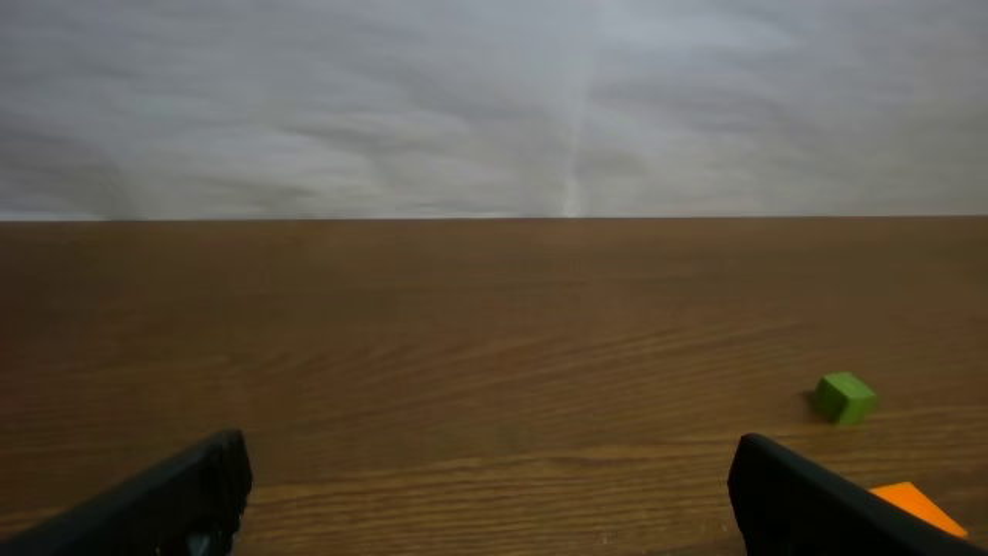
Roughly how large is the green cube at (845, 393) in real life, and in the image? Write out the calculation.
Real size: about 4.0 cm
Edges: (826, 420), (857, 378)
Apparent size = sqrt((857 - 826)^2 + (420 - 378)^2) = 52 px
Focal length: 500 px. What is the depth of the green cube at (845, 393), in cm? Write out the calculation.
Depth = focal length * real size / apparent size = 500 * 4.0 / 52 = 38.5 cm
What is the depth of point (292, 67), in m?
0.533
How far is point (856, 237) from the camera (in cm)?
71.0
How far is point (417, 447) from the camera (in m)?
0.322
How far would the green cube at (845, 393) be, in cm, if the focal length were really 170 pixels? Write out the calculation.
Depth = focal length * real size / apparent size = 170 * 4.0 / 52 = 13.1 cm
